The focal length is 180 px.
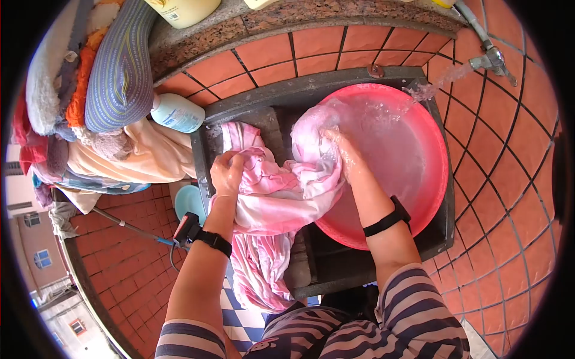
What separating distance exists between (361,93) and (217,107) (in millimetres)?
377

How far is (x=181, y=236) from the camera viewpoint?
278 mm

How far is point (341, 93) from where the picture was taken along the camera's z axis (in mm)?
416

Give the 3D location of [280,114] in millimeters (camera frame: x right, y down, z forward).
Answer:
(-15, -191, 517)

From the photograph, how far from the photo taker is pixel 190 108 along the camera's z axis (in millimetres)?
360

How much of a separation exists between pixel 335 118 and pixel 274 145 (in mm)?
171

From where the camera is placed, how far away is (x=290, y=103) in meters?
0.48

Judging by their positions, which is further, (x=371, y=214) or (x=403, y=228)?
(x=371, y=214)

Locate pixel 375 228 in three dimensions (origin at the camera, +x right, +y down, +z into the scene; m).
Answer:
(0.165, 0.090, 0.301)

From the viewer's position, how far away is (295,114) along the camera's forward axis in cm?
52.1

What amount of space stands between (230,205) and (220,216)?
0.111ft

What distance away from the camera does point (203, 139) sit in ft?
1.47

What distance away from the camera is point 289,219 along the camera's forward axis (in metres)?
0.35

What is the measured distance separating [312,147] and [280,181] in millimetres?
96

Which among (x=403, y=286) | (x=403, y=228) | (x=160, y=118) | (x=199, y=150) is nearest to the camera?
(x=403, y=286)

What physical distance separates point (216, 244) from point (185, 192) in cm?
102.0

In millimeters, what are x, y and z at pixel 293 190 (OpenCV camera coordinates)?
(16, 24, 380)

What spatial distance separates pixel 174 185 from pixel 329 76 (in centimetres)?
137.7

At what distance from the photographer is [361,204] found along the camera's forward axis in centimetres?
33.9

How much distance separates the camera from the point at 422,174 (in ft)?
1.49

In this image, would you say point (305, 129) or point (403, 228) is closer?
point (403, 228)

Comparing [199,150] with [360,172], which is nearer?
[360,172]

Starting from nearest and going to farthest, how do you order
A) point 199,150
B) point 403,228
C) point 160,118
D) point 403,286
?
1. point 403,286
2. point 403,228
3. point 160,118
4. point 199,150
